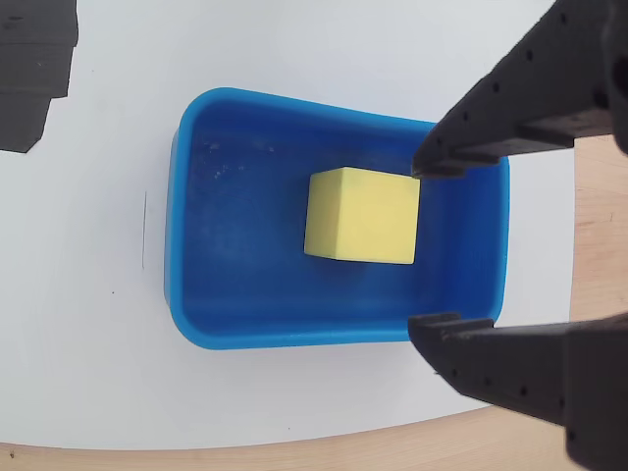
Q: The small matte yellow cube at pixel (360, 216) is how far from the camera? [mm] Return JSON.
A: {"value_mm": 232}
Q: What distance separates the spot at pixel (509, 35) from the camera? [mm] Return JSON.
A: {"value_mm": 316}
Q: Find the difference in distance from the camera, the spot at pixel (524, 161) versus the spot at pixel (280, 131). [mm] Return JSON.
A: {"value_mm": 86}
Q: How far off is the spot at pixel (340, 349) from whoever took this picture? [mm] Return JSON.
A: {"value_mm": 280}
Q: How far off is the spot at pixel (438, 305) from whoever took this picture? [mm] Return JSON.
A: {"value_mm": 292}
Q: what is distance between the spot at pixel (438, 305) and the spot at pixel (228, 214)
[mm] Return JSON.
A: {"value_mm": 106}
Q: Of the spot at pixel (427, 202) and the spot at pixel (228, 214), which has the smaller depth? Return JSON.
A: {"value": "spot at pixel (228, 214)"}
